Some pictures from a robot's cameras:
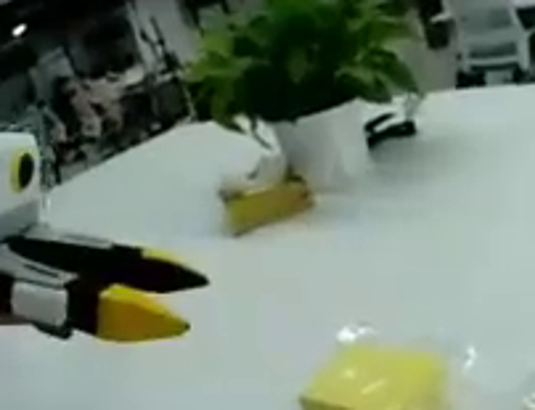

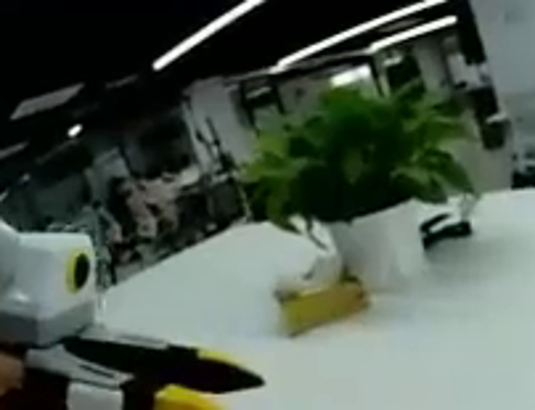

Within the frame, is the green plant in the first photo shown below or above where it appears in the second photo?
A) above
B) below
A

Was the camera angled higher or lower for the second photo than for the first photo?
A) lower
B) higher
B

